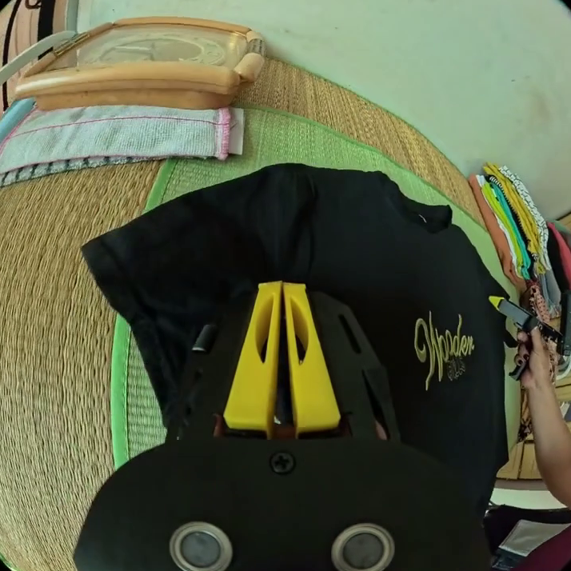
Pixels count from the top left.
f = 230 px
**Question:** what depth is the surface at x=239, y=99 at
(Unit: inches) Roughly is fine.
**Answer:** 14 in.

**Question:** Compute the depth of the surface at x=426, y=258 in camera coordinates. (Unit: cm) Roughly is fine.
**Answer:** 42 cm.

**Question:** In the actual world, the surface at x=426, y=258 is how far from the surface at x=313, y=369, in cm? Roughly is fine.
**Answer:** 46 cm.

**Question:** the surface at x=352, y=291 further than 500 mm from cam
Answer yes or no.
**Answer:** No.

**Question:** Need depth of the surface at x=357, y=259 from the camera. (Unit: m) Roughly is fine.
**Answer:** 0.33 m.

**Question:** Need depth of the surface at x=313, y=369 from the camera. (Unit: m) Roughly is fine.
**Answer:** 0.08 m.

